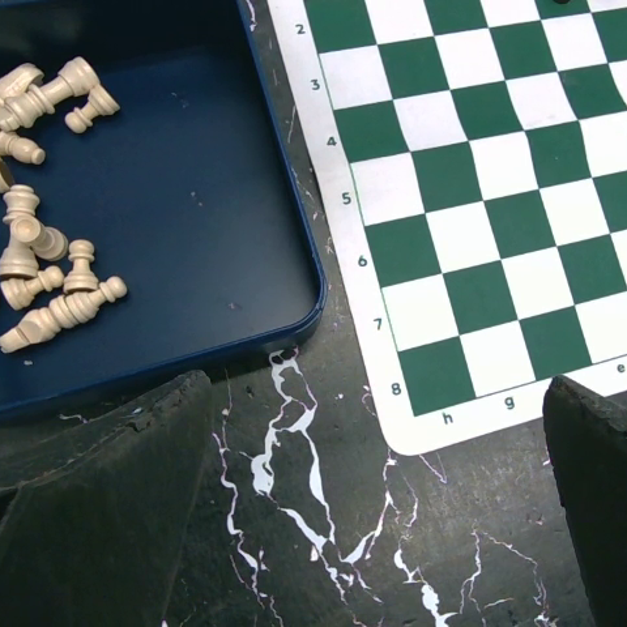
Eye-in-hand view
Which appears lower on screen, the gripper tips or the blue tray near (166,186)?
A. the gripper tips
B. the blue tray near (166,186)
A
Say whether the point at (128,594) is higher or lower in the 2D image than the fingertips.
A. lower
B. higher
A
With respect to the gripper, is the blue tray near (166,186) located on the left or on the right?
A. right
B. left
B
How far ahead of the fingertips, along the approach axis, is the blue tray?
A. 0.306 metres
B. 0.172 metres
B
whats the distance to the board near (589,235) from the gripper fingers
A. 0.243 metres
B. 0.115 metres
A
